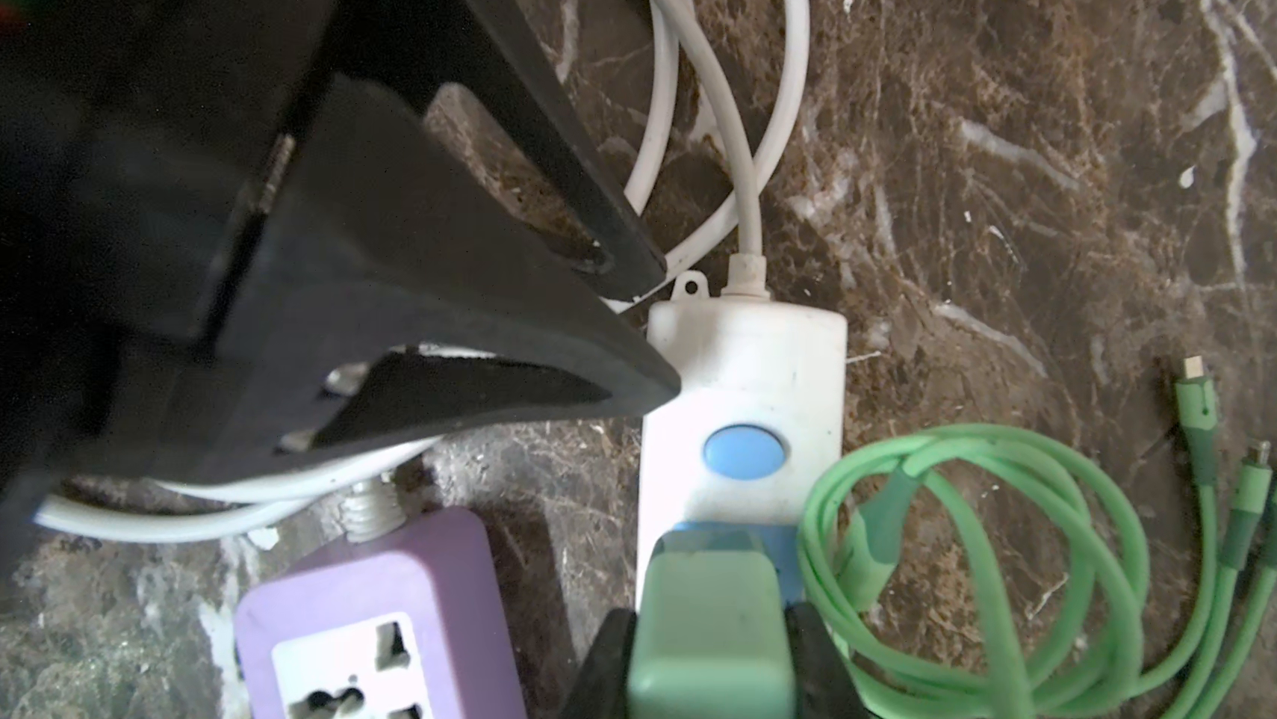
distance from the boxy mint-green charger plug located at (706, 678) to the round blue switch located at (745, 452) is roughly 0.056 metres
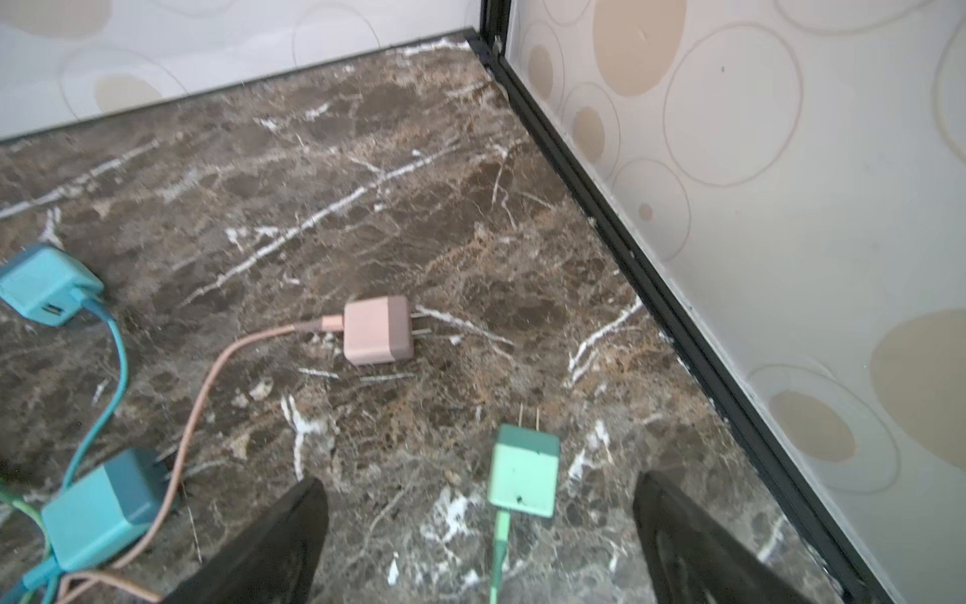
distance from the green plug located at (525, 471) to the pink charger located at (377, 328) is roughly 0.133 metres
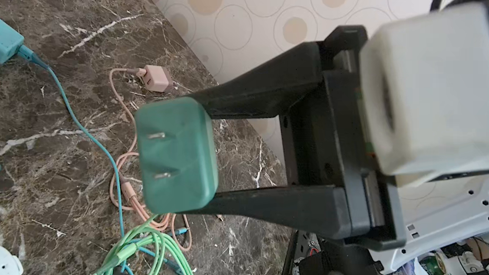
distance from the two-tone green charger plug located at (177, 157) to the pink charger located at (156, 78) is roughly 0.418 metres
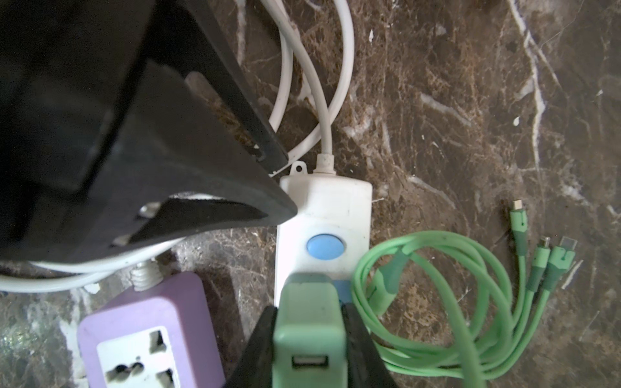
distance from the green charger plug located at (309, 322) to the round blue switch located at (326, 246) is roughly 0.044 metres
